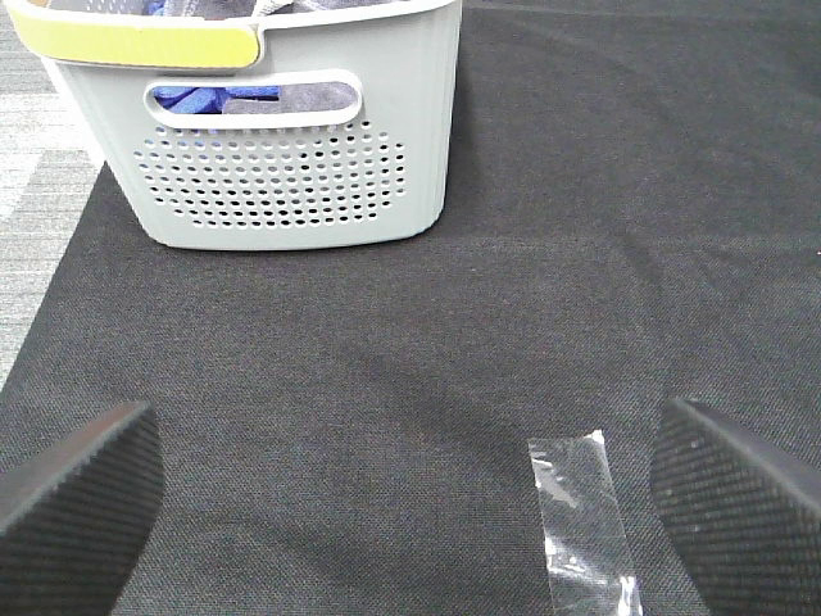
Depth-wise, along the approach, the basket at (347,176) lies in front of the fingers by 0.311 m.
